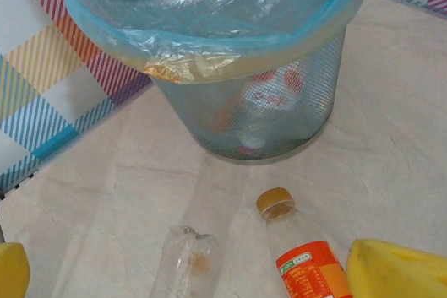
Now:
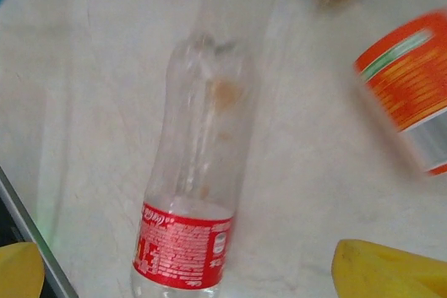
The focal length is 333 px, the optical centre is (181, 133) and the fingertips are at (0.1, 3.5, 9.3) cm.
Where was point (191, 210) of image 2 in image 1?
out of view
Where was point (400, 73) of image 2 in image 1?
[296, 275]
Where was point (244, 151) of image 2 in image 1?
out of view
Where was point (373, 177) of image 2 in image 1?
out of view
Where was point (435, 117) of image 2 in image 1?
out of view
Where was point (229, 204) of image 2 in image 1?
out of view
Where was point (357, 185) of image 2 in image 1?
out of view
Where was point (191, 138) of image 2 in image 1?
[172, 293]
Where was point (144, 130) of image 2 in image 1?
[139, 279]
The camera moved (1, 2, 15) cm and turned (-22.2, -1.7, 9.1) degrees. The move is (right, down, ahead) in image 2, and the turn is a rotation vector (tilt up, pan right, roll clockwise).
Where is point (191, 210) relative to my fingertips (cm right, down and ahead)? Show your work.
Same point in image 1: out of view, so can't triangulate
Depth ~ 20.9 cm
Right of the camera = (x - centre x) * depth / focal length = (191 - 181) * 20.9 / 333 = 0.6 cm
Down from the camera = (y - centre y) * depth / focal length = (210 - 133) * 20.9 / 333 = 4.8 cm
From the fingertips = (right, down, depth) - fingertips = (0.6, 4.8, 20.9) - (0.1, 3.5, 9.3) = (0.5, 1.3, 11.6) cm
Would the fingertips close on that exact spot? no
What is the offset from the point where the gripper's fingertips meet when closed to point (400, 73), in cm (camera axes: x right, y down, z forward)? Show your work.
Same point in image 1: (296, 275)
Lens distortion: small
With the camera's turn undone = (296, 275) rotated by (22.2, 1.7, -9.1) degrees = (308, 120)
Disparity in x = 308 - 400 = -92 px
Pixels from centre = 308 - 181 = 127 px
Depth = (focal length * move right - pixels from centre * move ahead) / disparity = (333 * 1 - 127 * 15) / (-92) = (333 - 1905) / (-92) = -1572 / (-92) = 17.1 cm
Right of the camera ~ 11.4 cm
Down from the camera ~ -3.1 cm
From the fingertips = (right, down, depth) - fingertips = (11.4, -3.1, 17.1) - (0.1, 3.5, 9.3) = (11.3, -6.6, 7.8) cm
Would the fingertips close on that exact spot? no
